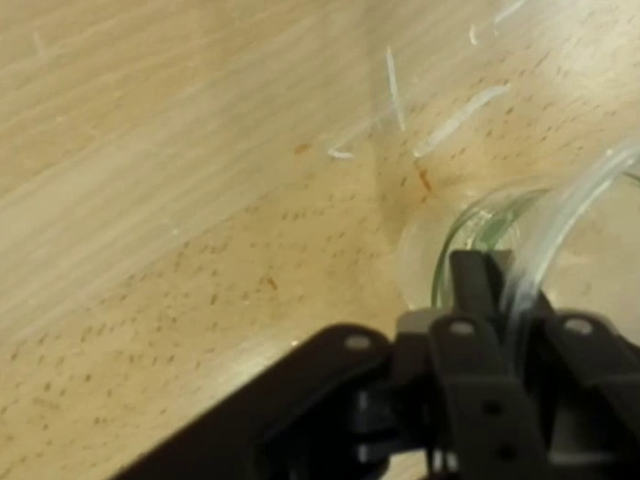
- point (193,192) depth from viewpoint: 24.5 cm
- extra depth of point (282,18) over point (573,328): 11.4 cm
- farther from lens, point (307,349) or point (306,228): point (306,228)
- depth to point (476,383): 10.0 cm
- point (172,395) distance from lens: 26.1 cm
